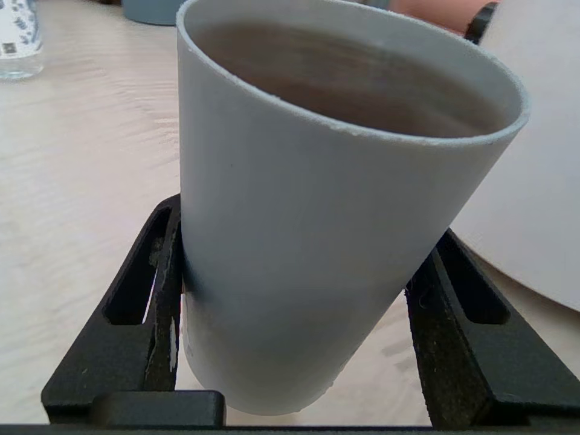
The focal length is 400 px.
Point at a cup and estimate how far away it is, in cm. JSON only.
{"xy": [325, 197], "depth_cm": 5.7}
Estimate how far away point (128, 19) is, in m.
0.600
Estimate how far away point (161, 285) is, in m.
0.083
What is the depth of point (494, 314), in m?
0.080
